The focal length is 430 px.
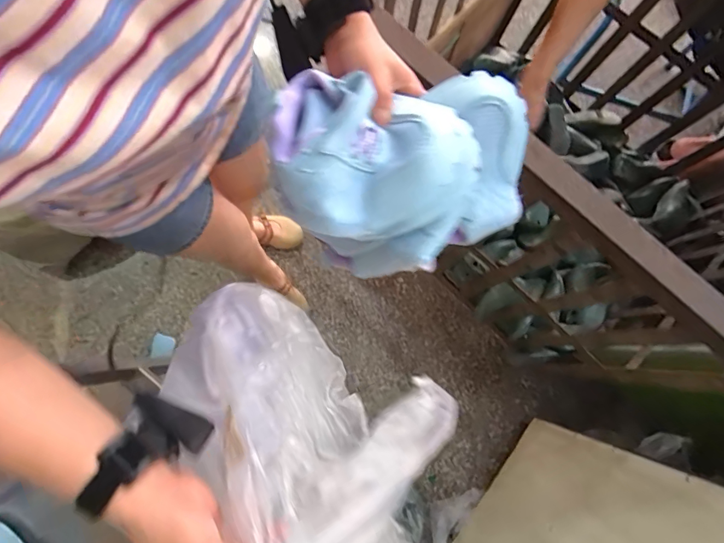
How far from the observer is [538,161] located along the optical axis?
19.44 inches

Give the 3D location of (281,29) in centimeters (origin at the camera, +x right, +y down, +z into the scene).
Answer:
(-7.8, -23.5, 40.4)

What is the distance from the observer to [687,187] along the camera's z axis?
3.464 ft

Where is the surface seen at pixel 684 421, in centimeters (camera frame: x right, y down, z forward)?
(67.7, 31.5, 94.6)

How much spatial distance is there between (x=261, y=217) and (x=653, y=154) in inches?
45.19

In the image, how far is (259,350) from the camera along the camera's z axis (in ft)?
1.50

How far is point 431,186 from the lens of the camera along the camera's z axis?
1.108 ft

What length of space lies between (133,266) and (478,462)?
111.3 centimetres

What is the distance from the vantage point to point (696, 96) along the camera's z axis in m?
1.23

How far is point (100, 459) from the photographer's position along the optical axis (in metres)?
0.31

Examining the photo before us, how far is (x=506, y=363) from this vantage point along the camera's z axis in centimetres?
123.3

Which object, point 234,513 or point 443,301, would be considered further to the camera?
point 443,301

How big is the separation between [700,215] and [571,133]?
35.6 cm

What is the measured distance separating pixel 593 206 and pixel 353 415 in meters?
0.37

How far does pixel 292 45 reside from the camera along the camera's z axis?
406 millimetres

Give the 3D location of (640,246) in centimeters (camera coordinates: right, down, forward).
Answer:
(30.8, -2.8, 49.0)

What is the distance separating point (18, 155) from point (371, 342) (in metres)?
1.06

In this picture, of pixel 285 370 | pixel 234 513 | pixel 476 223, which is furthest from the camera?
pixel 285 370

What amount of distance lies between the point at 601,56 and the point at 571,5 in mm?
437

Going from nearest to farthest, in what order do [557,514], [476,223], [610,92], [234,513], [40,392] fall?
[40,392]
[234,513]
[476,223]
[557,514]
[610,92]

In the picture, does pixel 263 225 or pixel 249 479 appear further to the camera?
pixel 263 225

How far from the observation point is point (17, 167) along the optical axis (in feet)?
0.69
